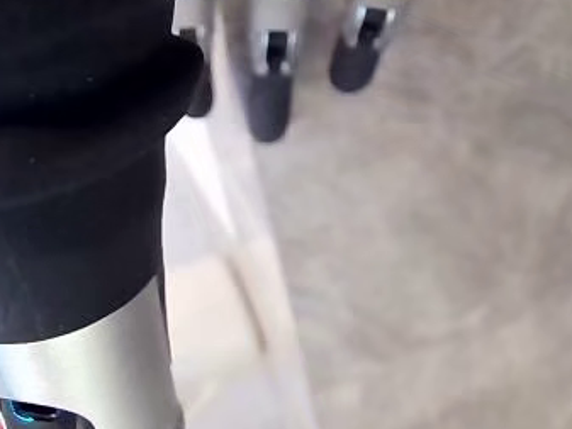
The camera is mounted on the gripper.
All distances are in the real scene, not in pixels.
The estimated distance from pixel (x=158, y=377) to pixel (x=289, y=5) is 84 millimetres.
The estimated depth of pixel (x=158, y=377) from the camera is 78 millimetres.
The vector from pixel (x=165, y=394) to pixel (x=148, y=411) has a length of 4 millimetres.
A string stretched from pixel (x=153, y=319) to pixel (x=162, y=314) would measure 4 millimetres.
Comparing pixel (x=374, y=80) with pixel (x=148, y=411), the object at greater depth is pixel (x=374, y=80).
